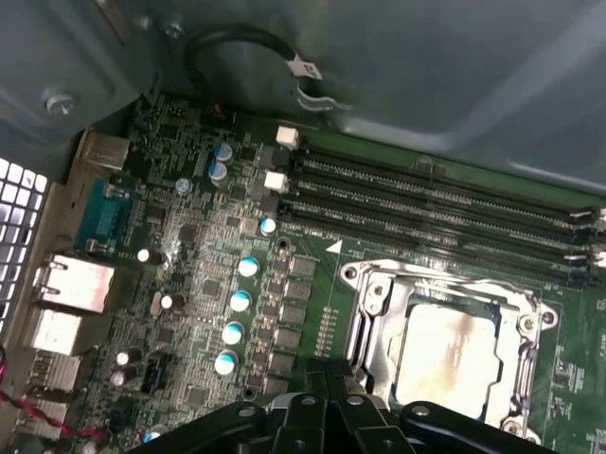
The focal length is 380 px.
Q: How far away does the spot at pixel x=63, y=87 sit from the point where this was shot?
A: Maybe 101 millimetres.
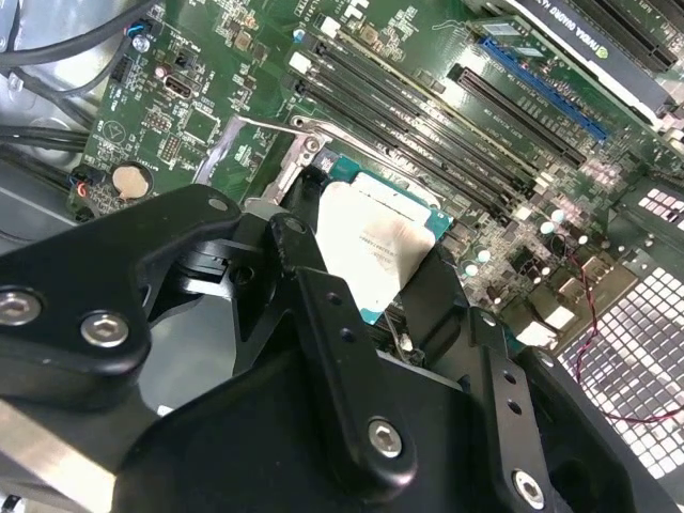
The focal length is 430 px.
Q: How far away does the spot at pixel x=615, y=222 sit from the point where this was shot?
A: Maybe 267 millimetres.
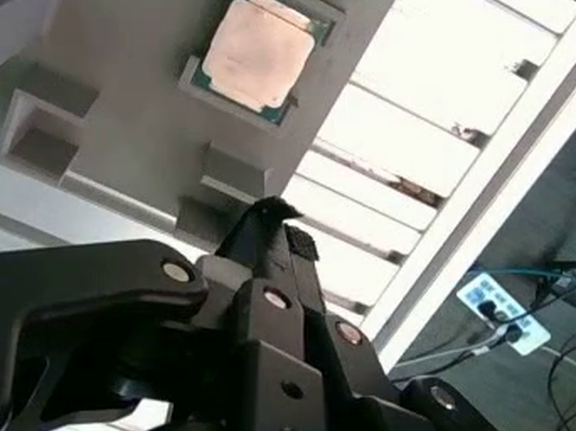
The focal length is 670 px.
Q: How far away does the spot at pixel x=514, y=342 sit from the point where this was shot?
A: Maybe 1391 millimetres.
